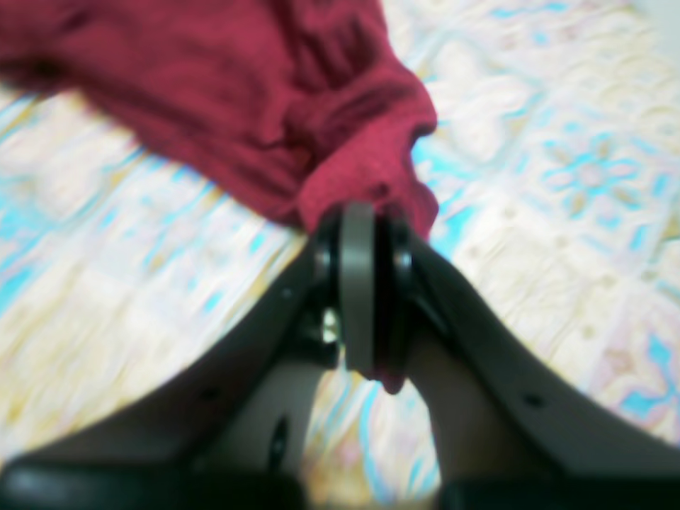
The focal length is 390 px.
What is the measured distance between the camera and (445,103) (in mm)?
243

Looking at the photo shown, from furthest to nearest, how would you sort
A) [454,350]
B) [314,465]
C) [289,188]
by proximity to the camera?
[289,188] → [314,465] → [454,350]

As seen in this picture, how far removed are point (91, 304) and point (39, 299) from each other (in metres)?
0.03

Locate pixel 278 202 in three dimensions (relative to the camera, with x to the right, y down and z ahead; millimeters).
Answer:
(-34, -30, 224)

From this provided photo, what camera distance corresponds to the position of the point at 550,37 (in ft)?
0.85

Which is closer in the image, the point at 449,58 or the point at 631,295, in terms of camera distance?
the point at 631,295

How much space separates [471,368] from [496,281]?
0.528 feet

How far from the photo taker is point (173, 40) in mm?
254

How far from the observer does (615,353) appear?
0.20m

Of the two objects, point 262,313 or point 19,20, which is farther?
point 19,20

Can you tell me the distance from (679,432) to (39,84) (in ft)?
1.35

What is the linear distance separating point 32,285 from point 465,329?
232mm

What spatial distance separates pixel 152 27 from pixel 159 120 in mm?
67

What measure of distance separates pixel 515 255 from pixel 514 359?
16.7cm

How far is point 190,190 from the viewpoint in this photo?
0.23 m

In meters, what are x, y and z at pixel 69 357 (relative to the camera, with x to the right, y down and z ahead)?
(-0.134, 0.051, 0.203)

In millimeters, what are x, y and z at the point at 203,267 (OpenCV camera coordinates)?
(-73, 7, 215)

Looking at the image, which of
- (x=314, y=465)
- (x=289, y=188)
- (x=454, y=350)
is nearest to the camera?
(x=454, y=350)

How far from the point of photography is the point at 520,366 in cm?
6.1

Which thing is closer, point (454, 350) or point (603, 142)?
point (454, 350)

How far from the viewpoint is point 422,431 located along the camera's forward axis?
7.41 inches

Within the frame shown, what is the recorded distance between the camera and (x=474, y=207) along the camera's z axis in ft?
0.73

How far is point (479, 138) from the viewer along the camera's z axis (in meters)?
0.24
